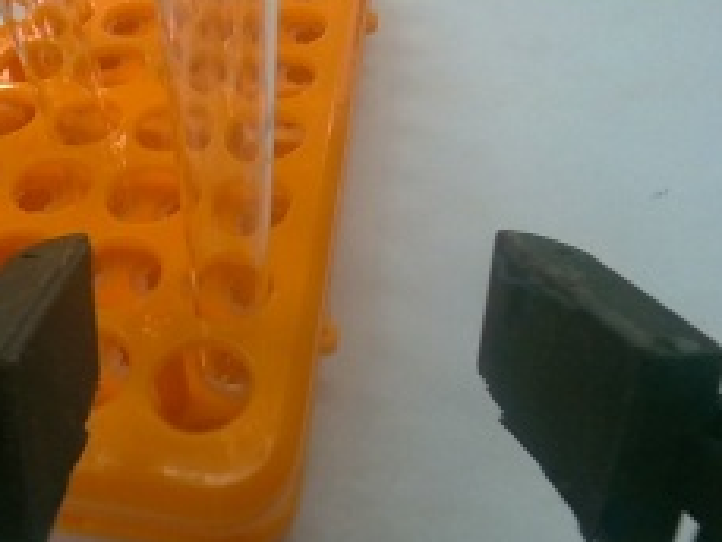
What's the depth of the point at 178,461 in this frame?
It's roughly 107mm from the lens.
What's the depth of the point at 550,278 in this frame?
It's roughly 91mm from the lens.
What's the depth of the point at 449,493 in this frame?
It's roughly 159mm from the lens.
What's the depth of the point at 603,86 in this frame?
It's roughly 262mm from the lens.
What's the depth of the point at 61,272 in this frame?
It's roughly 83mm from the lens.
